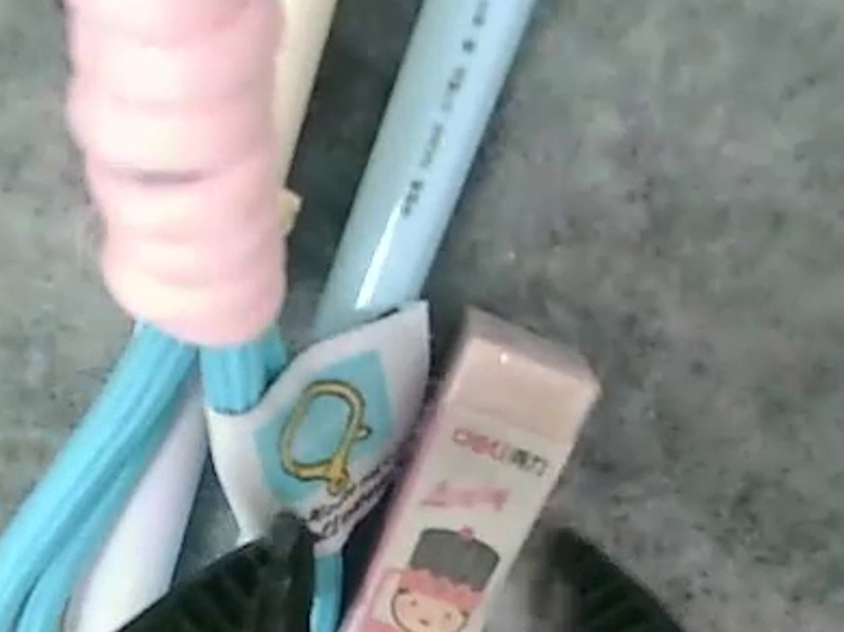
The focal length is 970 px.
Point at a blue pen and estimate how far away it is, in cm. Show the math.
Location: (444, 104)
Edge pixels: (393, 88), (486, 125)
Apparent size = √((486 - 393)² + (125 - 88)²) = 100 px
Real size ≈ 1.1 cm
Depth = focal length · real size / apparent size = 970 · 1.1 / 100 = 10.7 cm
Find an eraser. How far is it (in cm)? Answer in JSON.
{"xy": [444, 540], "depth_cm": 12.6}
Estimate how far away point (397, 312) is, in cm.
11.7
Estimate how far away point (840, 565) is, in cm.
13.5
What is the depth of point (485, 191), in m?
0.117
